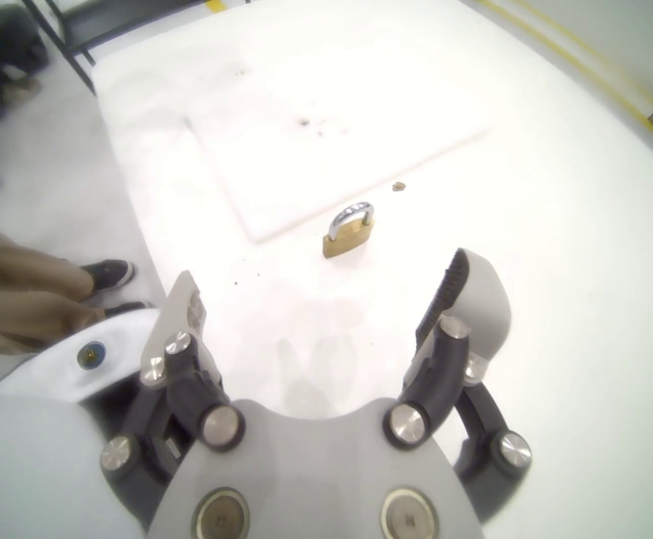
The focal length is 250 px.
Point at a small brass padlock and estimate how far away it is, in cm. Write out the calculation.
Location: (349, 236)
Edge pixels: (322, 246), (373, 212)
Apparent size = sqrt((373 - 322)^2 + (246 - 212)^2) = 61 px
Real size: about 5.1 cm
Distance from the camera = focal length * real size / apparent size = 250 * 5.1 / 61 = 20.9 cm
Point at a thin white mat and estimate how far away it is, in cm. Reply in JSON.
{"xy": [330, 112], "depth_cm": 28.4}
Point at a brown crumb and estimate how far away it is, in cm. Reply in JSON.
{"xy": [398, 187], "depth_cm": 25.0}
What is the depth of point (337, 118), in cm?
28.1
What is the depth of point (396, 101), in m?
0.292
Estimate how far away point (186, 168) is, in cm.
25.3
